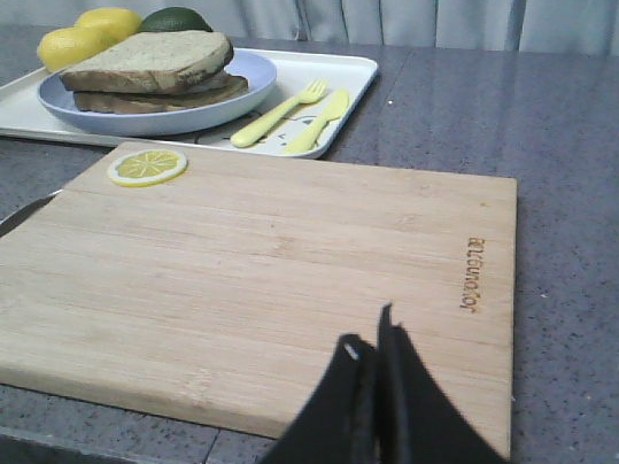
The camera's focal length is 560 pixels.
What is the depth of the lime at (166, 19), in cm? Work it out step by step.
Real span ~ 6.7 cm
Endpoints: (144, 19), (203, 19)
Span in the image = 203 - 144 = 59 px
Depth = focal length * real span / span in the image = 560 * 6.7 / 59 = 63.6 cm
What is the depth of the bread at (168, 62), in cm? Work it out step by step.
Real span ~ 14.4 cm
Endpoints: (80, 62), (227, 62)
Span in the image = 227 - 80 = 147 px
Depth = focal length * real span / span in the image = 560 * 14.4 / 147 = 54.9 cm
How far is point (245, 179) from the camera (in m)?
0.432
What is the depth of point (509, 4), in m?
0.696
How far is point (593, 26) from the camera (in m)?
0.699
